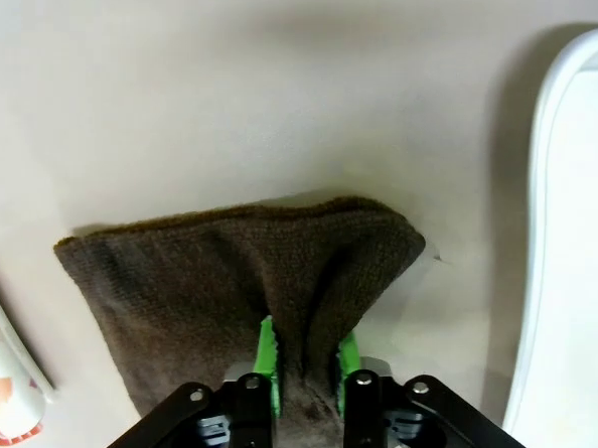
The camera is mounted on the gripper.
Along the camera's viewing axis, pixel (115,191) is 143 millimetres out.
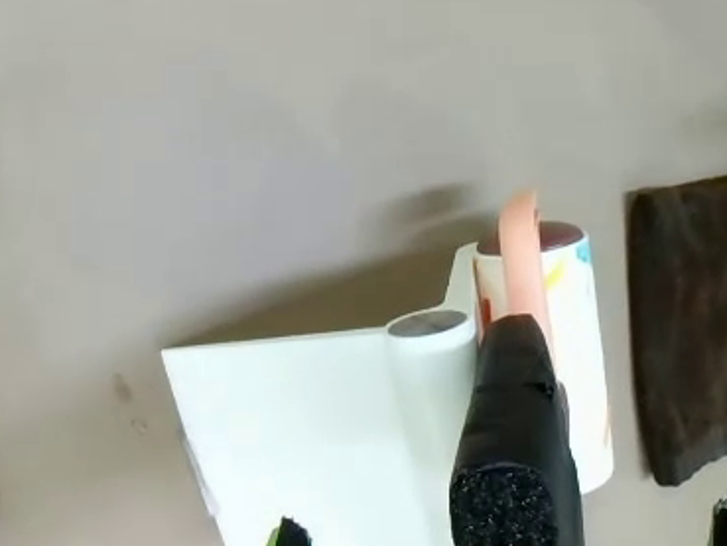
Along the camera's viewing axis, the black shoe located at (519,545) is 130 millimetres out.
